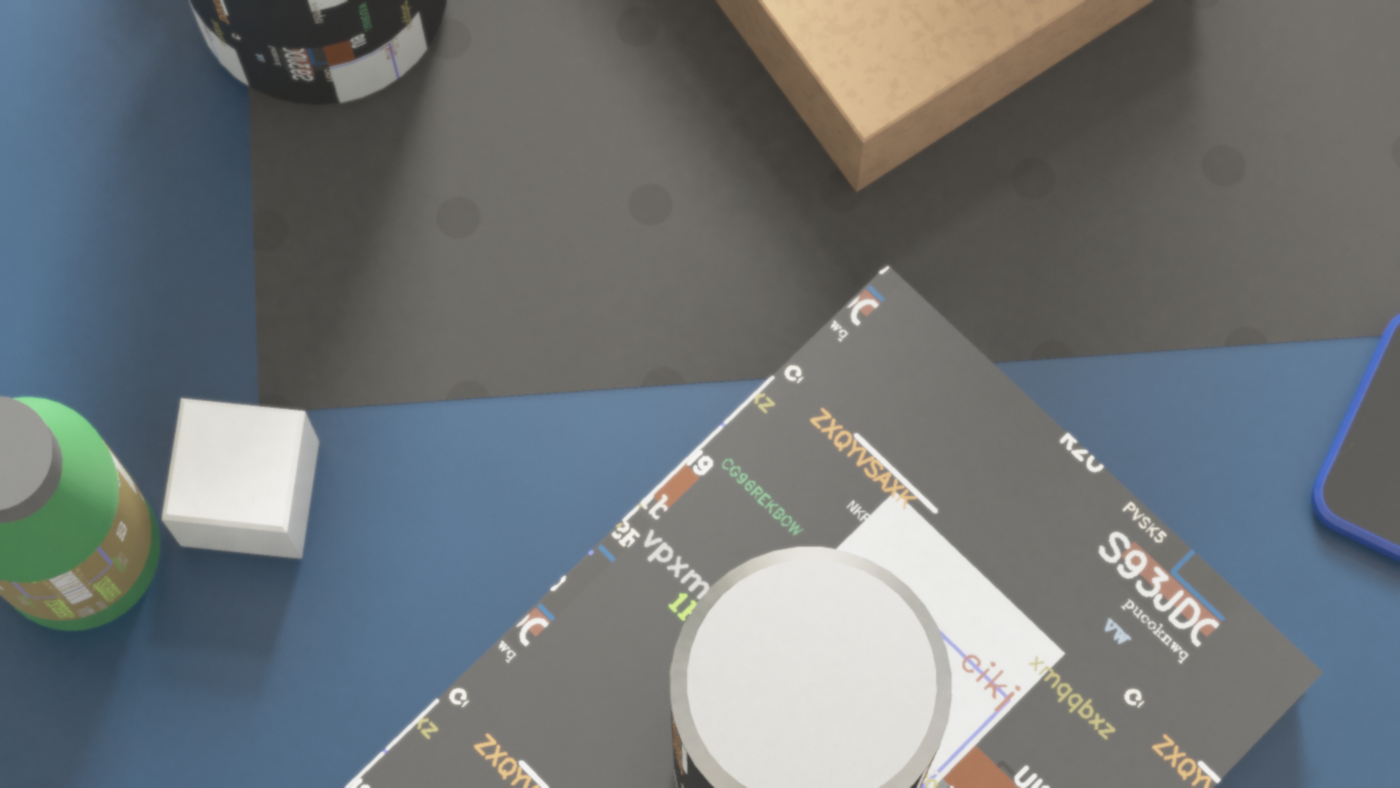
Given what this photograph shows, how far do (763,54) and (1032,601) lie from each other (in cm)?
18.5

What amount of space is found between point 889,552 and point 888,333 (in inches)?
2.49

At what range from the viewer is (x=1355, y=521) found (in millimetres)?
856

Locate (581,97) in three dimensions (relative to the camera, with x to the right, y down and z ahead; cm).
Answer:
(-3.5, -8.8, 90.0)

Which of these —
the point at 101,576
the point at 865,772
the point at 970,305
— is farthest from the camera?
the point at 970,305

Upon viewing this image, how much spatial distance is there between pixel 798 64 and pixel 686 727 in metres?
0.240

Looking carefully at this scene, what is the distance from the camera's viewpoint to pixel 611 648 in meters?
0.827

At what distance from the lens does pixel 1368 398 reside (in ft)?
2.840

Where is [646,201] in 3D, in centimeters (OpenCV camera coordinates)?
(-1.6, -5.7, 89.1)

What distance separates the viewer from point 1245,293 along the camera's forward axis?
88.3 centimetres

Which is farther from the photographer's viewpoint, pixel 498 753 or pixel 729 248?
pixel 729 248

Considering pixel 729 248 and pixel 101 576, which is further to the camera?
pixel 729 248

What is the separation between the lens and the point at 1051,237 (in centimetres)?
88.8

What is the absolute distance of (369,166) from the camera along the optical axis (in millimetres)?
894

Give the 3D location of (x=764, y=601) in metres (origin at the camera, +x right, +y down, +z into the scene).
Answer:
(0.015, 0.049, 0.706)

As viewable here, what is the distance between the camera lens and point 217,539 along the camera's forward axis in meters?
0.848

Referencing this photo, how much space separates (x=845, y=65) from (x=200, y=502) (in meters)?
0.219

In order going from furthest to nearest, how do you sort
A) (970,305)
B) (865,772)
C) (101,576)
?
1. (970,305)
2. (101,576)
3. (865,772)

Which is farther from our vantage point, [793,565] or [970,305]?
[970,305]

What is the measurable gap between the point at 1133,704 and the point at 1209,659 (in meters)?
0.025

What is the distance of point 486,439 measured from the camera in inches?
34.31

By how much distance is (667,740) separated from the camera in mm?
820

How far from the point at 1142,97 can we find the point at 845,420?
0.470 feet
